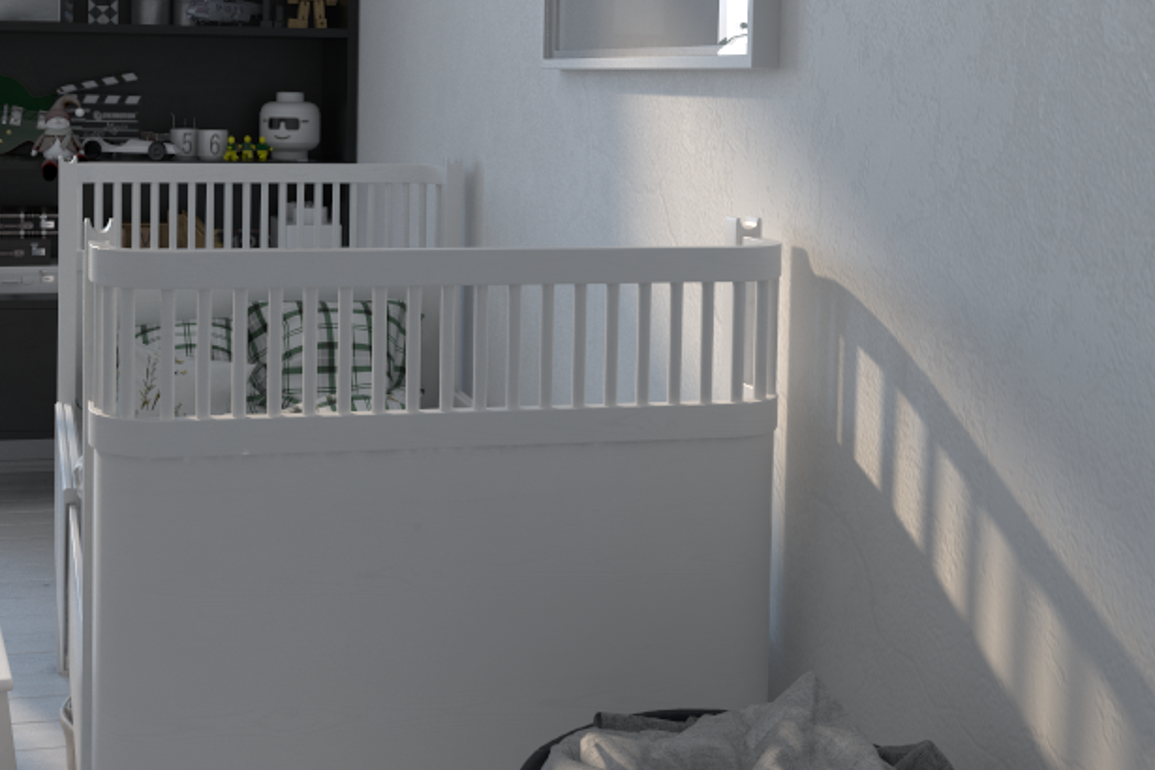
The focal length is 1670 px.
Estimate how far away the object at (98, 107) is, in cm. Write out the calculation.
Endpoints: (57, 102), (141, 101)
Real size ≈ 19.7 cm
Size in pixels = √((141 - 57)² + (102 - 101)²) = 84 px
Distance from the camera = focal length × real size / size in pixels = 1670 × 19.7 / 84 = 391.7 cm
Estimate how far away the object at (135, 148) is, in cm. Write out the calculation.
Endpoints: (83, 148), (175, 148)
Real size ≈ 20.9 cm
Size in pixels = 175 - 83 = 92 px
Distance from the camera = focal length × real size / size in pixels = 1670 × 20.9 / 92 = 379.4 cm
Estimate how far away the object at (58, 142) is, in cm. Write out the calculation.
Endpoints: (73, 95), (43, 177)
Real size ≈ 19.0 cm
Size in pixels = √((73 - 43)² + (177 - 95)²) = 87 px
Distance from the camera = focal length × real size / size in pixels = 1670 × 19.0 / 87 = 364.7 cm
